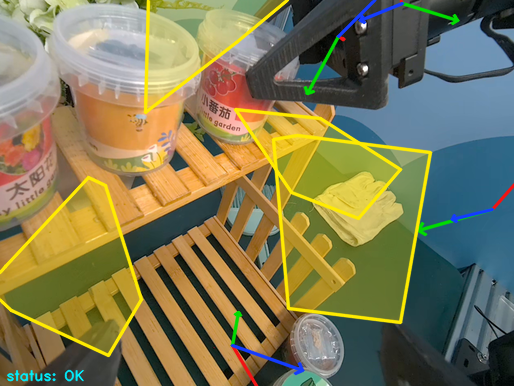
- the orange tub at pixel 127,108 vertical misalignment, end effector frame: 5.4 cm up
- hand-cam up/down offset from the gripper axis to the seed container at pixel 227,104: 4.3 cm up
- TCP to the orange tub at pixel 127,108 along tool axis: 6.5 cm
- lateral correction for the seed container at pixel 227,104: 1.4 cm left
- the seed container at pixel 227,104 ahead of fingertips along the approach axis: 11.4 cm
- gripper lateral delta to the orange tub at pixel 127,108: 5.7 cm left
